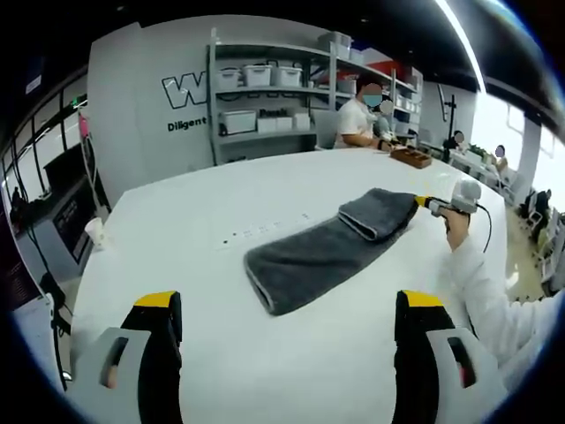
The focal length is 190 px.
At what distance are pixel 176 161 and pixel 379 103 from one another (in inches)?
96.92

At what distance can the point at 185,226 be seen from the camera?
18.94 inches

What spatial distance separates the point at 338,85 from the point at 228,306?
3.124 meters

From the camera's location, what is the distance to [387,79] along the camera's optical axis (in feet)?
8.176

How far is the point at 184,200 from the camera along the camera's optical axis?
610 mm

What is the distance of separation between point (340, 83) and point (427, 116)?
3.781 meters

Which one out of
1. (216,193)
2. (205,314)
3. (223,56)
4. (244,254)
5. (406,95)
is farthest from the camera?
(406,95)

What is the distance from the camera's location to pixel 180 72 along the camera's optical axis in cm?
159.0

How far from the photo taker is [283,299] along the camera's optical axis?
0.964ft

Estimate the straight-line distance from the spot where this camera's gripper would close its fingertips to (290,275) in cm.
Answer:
22.4

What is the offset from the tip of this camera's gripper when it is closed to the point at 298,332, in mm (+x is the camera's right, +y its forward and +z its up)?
(22, 126, -139)

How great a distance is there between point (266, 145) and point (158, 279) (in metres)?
2.546

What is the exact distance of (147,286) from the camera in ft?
0.971

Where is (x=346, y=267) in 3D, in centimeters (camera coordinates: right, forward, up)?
(12.2, 35.4, -11.2)

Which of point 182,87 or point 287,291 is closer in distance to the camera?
point 287,291

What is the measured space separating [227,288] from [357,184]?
62.5 cm

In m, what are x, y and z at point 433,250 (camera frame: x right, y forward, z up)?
(0.398, 0.385, -0.105)

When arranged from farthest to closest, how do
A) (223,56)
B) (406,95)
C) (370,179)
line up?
(406,95) → (223,56) → (370,179)

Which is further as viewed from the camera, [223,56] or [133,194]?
[223,56]

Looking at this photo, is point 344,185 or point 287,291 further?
point 344,185

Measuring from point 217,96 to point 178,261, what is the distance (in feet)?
7.856

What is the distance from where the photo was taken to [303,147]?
292.4 centimetres

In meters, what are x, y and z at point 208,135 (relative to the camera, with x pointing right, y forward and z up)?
(-1.039, 2.213, 1.020)

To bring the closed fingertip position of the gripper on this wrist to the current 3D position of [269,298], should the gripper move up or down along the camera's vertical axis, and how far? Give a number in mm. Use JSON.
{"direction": "down", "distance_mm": 95}

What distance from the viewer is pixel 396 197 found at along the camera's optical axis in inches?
19.99

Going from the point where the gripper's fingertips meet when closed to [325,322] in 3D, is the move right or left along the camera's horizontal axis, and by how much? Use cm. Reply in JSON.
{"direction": "right", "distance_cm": 6.6}

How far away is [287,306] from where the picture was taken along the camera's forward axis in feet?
0.935
